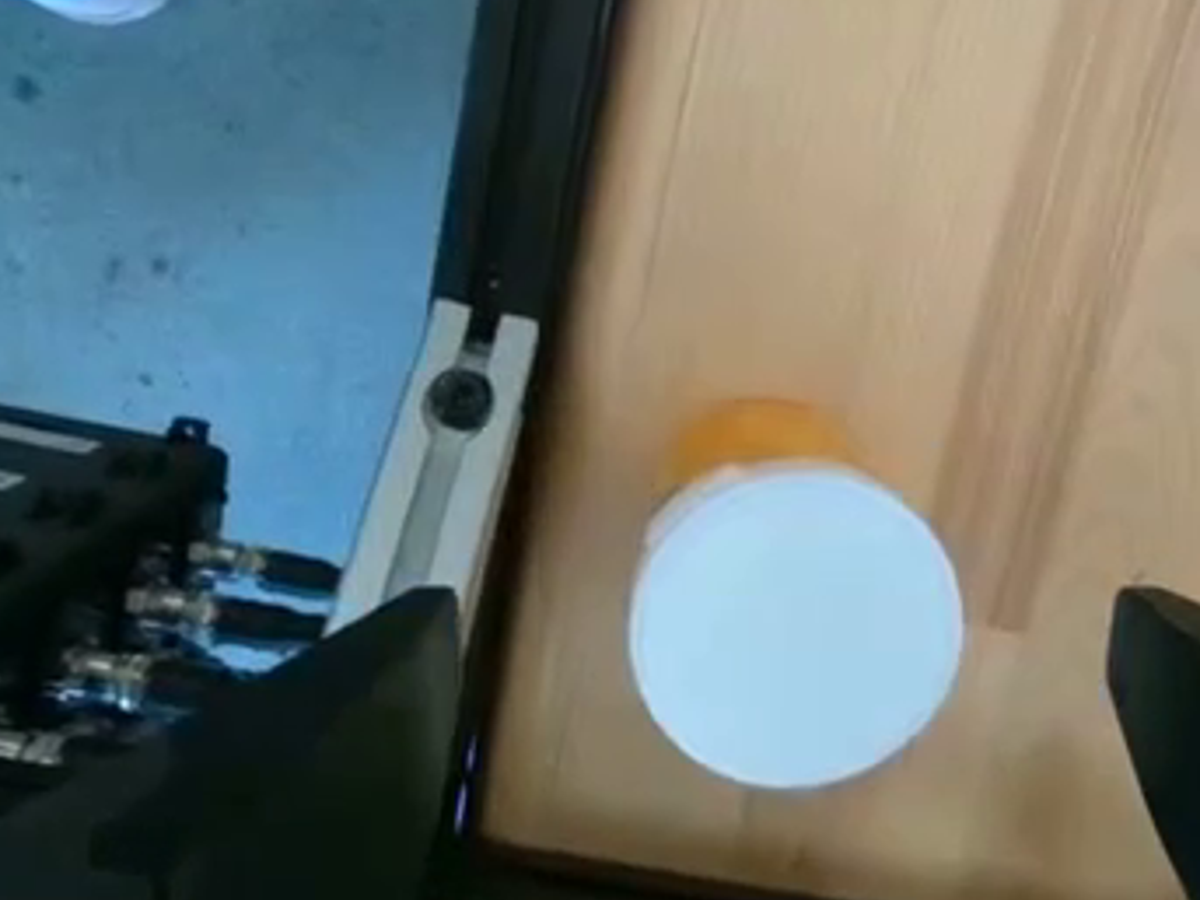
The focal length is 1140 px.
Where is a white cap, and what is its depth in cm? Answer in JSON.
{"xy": [795, 604], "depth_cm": 14.8}
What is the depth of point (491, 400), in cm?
19.3
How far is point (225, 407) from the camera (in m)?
1.009
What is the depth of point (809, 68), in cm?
19.6
